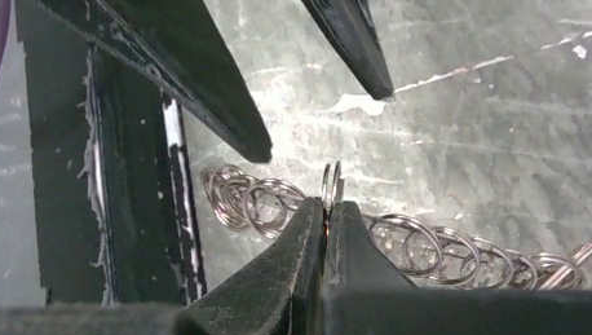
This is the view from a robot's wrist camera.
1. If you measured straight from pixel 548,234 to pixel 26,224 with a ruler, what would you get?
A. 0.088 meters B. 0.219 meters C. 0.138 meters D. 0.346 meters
D
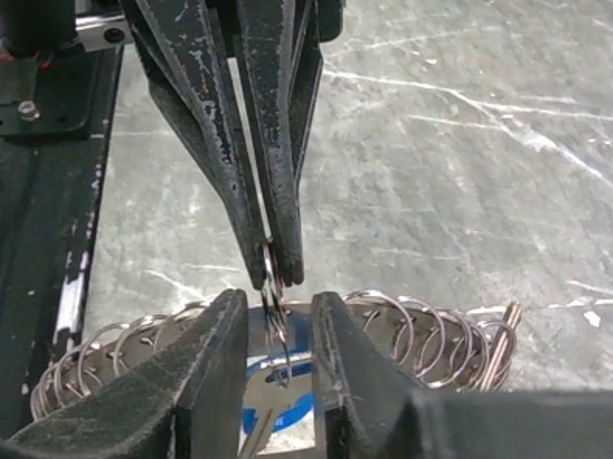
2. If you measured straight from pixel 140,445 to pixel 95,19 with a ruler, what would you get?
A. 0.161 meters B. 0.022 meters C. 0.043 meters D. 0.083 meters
A
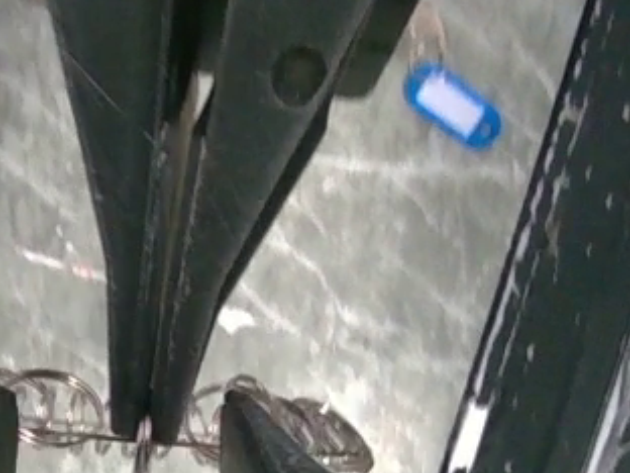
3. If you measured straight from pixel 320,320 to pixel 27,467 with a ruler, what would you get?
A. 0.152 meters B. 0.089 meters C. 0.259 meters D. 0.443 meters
A
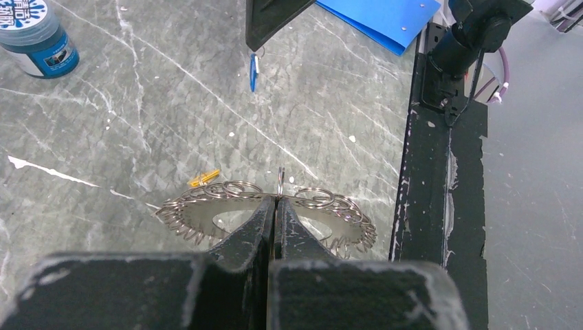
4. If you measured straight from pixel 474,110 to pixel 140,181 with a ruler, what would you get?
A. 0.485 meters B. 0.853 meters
A
